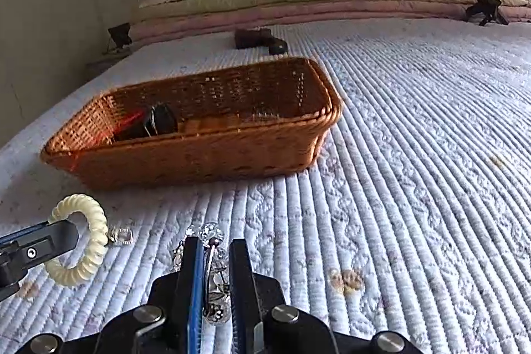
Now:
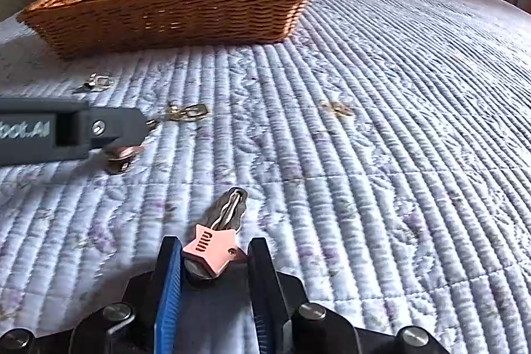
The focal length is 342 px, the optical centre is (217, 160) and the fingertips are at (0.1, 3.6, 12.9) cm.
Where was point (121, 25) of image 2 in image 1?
[140, 168]
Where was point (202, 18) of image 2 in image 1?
[220, 159]
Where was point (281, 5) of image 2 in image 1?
[301, 142]
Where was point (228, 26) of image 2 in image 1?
[248, 163]
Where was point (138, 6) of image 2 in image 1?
[153, 153]
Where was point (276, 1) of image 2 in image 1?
[295, 140]
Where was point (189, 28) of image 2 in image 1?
[208, 167]
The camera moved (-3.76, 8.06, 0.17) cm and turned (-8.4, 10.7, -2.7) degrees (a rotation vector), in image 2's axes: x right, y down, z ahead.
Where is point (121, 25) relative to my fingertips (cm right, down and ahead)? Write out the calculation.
In image 1: (140, 168)
Lens distortion: too large to triangulate
Estimated depth ~ 28.4 cm
Right of the camera ~ -8.8 cm
Down from the camera ~ -12.1 cm
From the fingertips = (right, down, depth) - fingertips = (-8.8, -12.1, 28.4) - (0.1, 3.6, 12.9) = (-8.9, -15.7, 15.5) cm
Would closing now pinch that exact spot? no
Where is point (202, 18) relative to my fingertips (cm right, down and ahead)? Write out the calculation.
In image 1: (220, 159)
Lens distortion: too large to triangulate
Estimated depth ~ 28.4 cm
Right of the camera ~ -1.4 cm
Down from the camera ~ -12.5 cm
From the fingertips = (right, down, depth) - fingertips = (-1.4, -12.5, 28.4) - (0.1, 3.6, 12.9) = (-1.5, -16.1, 15.5) cm
Would closing now pinch that exact spot? no
